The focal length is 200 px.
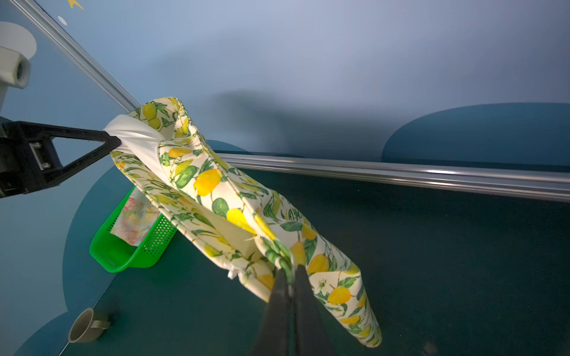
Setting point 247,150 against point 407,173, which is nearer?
point 407,173

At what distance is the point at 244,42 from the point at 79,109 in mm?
567

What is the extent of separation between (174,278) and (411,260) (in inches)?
22.82

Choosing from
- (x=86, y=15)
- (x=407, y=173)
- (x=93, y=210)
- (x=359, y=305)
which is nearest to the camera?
(x=359, y=305)

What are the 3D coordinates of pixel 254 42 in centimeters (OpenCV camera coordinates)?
(-5.4, -19.7, 34.1)

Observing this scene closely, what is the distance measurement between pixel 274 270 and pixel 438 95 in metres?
0.315

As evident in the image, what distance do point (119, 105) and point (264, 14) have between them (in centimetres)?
61.8

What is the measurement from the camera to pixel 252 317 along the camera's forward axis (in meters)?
0.414

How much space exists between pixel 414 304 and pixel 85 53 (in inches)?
37.26

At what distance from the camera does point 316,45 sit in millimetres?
301

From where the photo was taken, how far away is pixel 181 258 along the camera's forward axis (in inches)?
22.75

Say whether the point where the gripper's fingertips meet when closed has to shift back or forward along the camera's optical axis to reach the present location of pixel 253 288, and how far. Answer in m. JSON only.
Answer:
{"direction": "forward", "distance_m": 0.021}

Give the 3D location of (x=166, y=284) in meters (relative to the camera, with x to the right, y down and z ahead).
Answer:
(-0.325, 0.304, 0.543)

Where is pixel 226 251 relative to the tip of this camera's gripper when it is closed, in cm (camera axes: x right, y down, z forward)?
(-3.9, 0.5, 4.3)

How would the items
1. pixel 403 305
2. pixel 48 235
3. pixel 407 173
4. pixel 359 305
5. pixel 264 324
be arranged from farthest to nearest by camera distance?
1. pixel 48 235
2. pixel 407 173
3. pixel 403 305
4. pixel 359 305
5. pixel 264 324

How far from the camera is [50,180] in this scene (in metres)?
0.207

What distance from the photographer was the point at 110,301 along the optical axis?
58.0cm

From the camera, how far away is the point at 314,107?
39.5 cm

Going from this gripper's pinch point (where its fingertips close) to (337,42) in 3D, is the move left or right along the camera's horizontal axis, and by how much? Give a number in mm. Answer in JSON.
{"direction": "right", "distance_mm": 75}

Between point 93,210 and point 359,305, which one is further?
point 93,210

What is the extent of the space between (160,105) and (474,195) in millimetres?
577

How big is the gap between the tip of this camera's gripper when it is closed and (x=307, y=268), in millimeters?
53

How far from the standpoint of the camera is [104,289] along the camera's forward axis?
0.660 meters

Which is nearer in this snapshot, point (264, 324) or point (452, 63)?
point (264, 324)

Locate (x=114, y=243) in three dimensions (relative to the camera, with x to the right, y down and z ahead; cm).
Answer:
(-55.8, 23.8, 64.8)

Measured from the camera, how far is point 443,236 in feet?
1.222

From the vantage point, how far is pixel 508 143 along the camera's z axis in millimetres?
295
